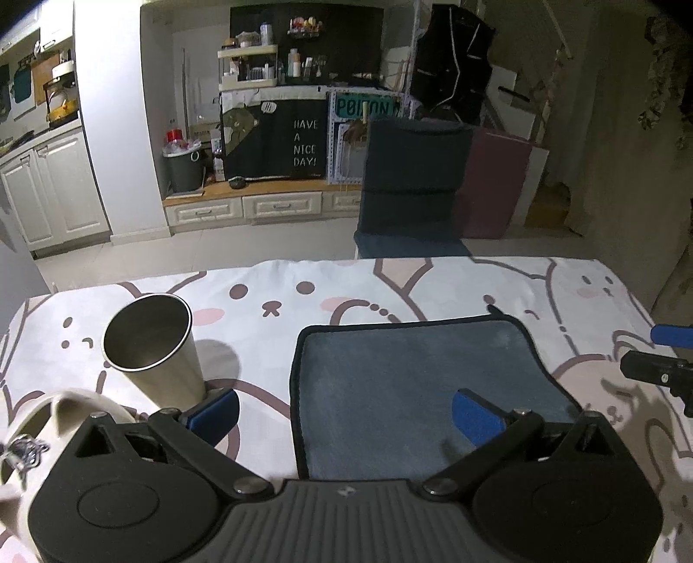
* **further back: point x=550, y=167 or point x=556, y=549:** Point x=550, y=167.
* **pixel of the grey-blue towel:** x=416, y=390
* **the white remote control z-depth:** Not in frame.
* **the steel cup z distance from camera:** 10 in.
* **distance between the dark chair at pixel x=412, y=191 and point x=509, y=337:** 32 in.
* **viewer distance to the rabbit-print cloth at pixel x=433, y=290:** 17 in.
